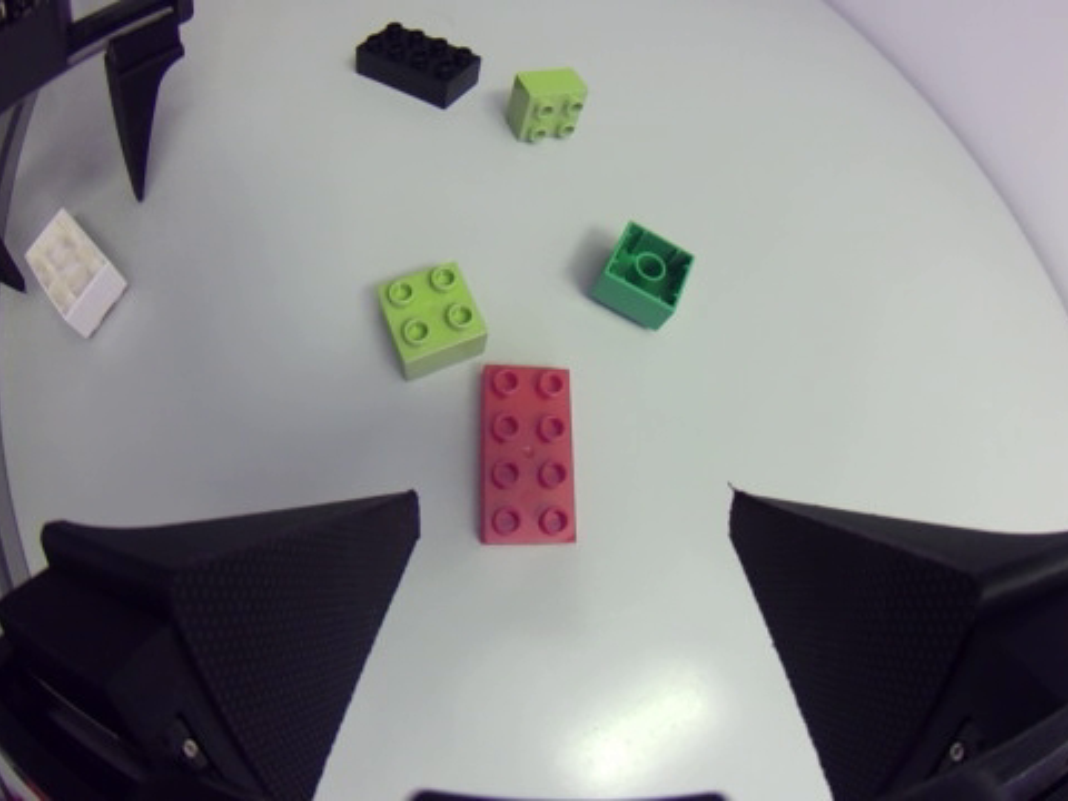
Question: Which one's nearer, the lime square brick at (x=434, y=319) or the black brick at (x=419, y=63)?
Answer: The lime square brick

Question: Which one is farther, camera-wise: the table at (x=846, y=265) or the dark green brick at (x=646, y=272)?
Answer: The table

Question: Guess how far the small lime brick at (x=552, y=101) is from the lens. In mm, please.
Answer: Roughly 212 millimeters

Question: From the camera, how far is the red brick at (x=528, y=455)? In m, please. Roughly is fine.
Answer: Roughly 0.17 meters

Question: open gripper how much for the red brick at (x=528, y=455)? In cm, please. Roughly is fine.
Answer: Roughly 3 centimeters

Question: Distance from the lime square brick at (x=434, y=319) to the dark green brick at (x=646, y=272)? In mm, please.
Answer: Roughly 89 millimeters

